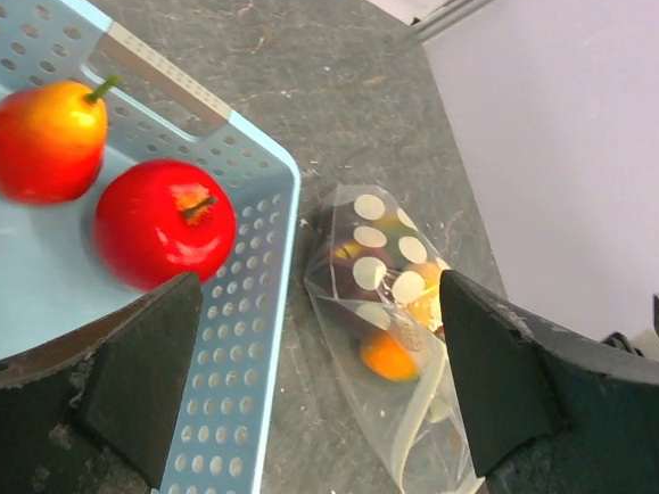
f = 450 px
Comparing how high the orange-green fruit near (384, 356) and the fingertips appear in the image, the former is lower.
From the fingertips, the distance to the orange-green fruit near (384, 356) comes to 27.5 cm.
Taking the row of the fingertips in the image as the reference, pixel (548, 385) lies below it.
